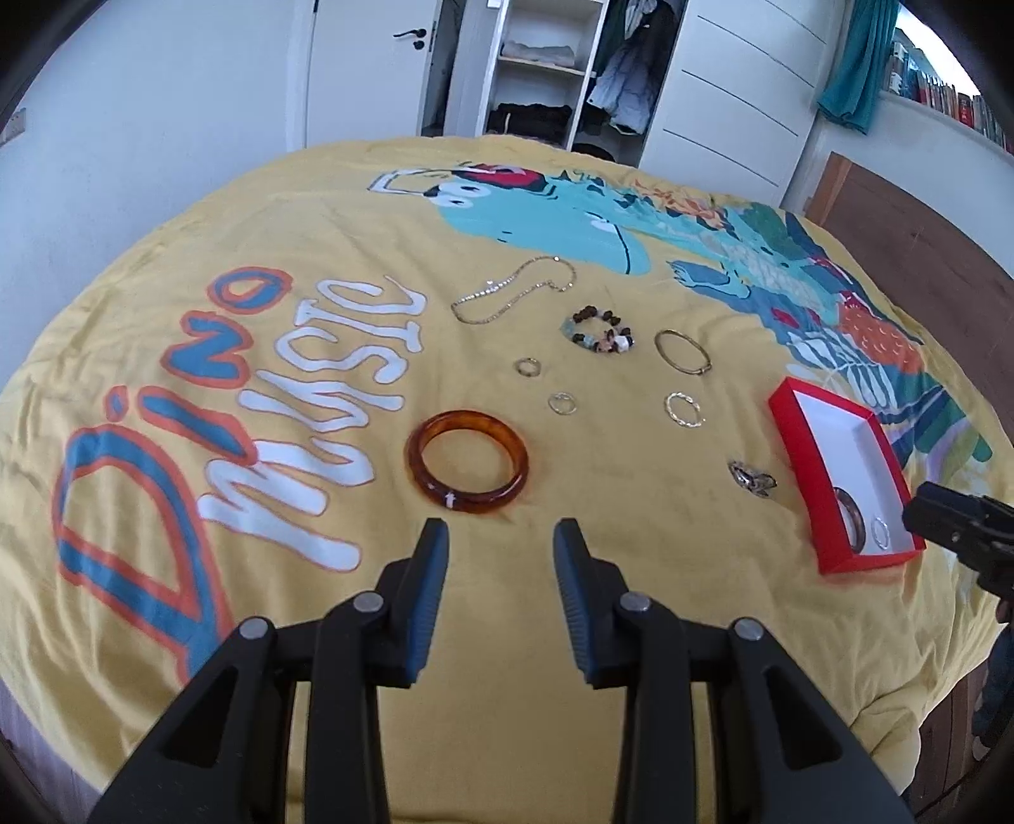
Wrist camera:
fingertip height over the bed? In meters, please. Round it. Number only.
0.08
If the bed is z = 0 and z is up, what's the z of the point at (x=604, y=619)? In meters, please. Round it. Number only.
0.12
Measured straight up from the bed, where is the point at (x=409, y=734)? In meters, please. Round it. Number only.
0.00
